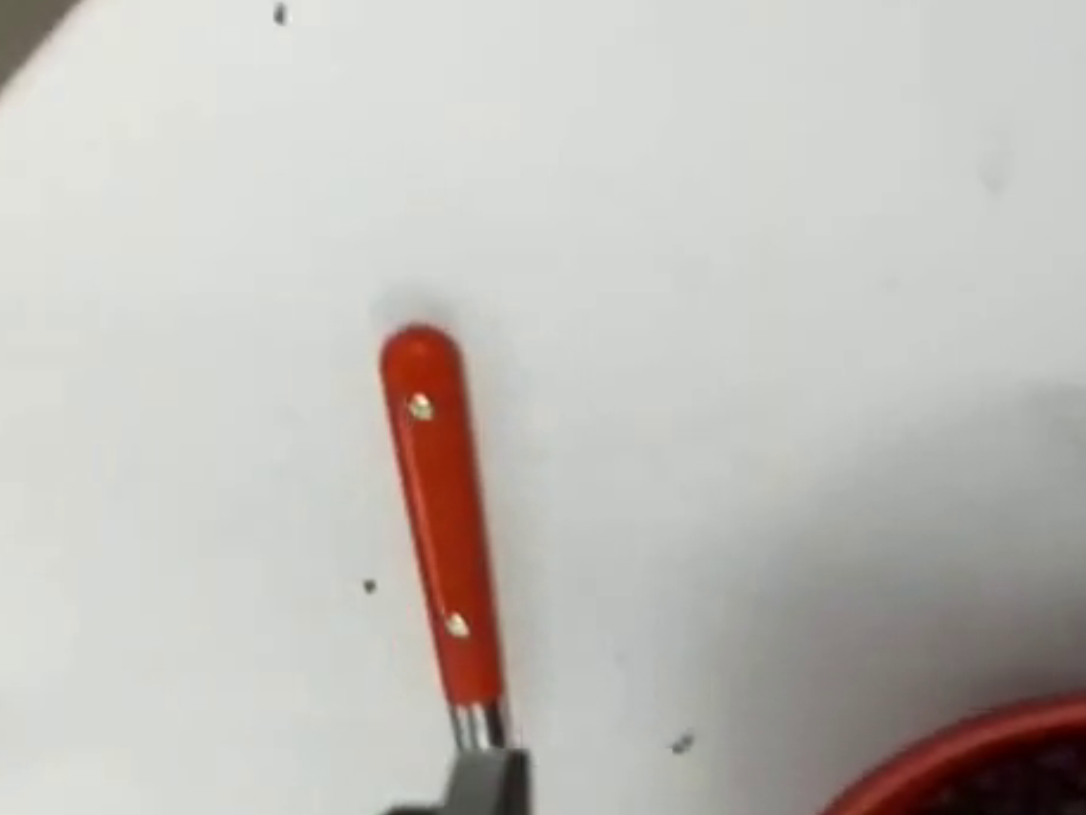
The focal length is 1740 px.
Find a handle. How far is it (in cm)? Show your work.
Location: (424, 357)
Edges: (414, 325), (479, 717)
Apparent size = √((479 - 414)² + (717 - 325)²) = 397 px
Actual size ≈ 9.0 cm
Depth = focal length · actual size / apparent size = 1740 · 9.0 / 397 = 39.4 cm
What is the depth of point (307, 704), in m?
0.411
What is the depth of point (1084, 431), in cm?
37.5
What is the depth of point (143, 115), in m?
0.364
